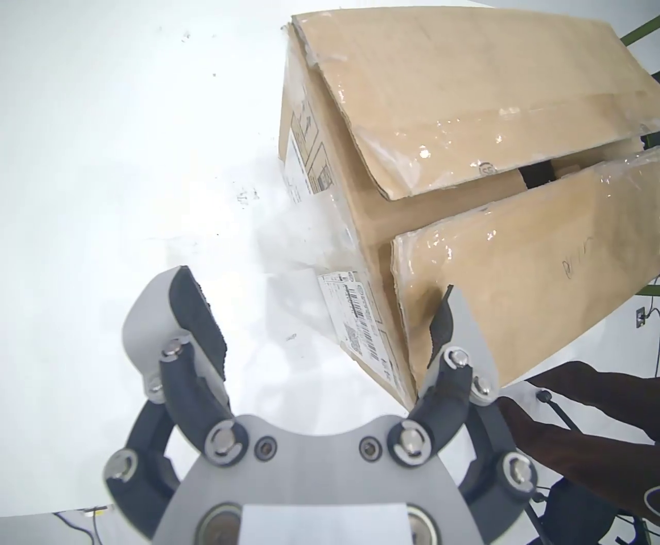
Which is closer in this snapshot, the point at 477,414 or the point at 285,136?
the point at 477,414

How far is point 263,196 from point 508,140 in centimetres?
22.3

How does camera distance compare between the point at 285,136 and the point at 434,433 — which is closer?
the point at 434,433

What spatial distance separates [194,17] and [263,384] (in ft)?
1.387

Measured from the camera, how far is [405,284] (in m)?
0.117

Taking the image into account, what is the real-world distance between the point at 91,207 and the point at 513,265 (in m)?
0.363

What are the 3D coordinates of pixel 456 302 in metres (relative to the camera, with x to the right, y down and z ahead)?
(0.059, 0.012, 0.107)

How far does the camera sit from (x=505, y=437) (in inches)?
2.80

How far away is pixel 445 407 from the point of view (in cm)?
6.8

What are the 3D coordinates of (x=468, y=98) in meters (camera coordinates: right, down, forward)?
(0.080, -0.096, 0.128)

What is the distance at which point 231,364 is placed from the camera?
27.1cm

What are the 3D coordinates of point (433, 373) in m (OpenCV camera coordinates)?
(0.038, 0.034, 0.082)

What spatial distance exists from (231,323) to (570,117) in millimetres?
328

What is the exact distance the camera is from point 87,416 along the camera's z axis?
0.777 feet

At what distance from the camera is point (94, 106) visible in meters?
0.234

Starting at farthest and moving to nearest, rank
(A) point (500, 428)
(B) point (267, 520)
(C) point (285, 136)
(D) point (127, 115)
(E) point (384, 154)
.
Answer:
(D) point (127, 115)
(C) point (285, 136)
(E) point (384, 154)
(A) point (500, 428)
(B) point (267, 520)

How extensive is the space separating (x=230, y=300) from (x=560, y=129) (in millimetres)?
303

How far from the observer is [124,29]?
0.775 feet

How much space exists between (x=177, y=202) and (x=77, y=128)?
12.6 centimetres

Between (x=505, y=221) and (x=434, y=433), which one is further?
(x=505, y=221)

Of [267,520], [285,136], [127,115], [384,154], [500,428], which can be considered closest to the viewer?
[267,520]

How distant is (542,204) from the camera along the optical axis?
0.138 metres

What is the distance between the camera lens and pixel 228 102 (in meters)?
0.264
